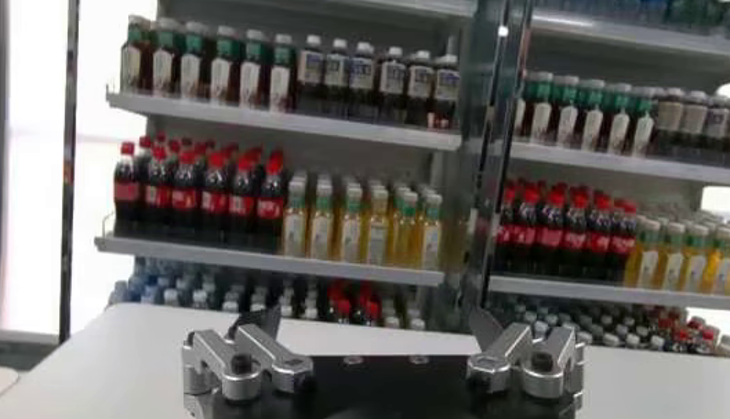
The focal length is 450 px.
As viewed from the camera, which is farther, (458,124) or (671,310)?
(671,310)

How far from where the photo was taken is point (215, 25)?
1.35 metres

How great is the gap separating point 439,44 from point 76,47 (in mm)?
941

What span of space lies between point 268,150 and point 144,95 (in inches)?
16.13

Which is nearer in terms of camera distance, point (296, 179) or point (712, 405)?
point (712, 405)

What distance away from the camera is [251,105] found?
1124mm

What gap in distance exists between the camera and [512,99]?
1043mm

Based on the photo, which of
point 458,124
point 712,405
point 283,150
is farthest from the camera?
point 283,150

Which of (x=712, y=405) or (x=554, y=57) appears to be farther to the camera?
(x=554, y=57)

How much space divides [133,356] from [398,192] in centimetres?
83.9

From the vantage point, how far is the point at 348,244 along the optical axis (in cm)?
118.2

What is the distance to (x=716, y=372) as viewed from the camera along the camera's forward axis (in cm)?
68.0

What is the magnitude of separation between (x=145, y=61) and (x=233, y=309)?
0.66 meters

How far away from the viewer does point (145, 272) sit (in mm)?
1293

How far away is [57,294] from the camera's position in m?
1.75

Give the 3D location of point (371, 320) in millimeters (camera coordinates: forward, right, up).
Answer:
(1217, 17, -296)

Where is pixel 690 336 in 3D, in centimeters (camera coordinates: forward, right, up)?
(137.5, 97.3, -38.1)

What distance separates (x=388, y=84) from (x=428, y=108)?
0.13 metres

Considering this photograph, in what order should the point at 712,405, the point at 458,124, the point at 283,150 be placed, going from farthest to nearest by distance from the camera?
the point at 283,150, the point at 458,124, the point at 712,405

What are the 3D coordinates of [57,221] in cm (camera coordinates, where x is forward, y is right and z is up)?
(168.8, -117.7, -4.5)

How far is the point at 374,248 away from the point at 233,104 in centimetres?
51.4

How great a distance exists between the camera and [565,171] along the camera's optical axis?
1517 millimetres

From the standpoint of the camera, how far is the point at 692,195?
1632 mm
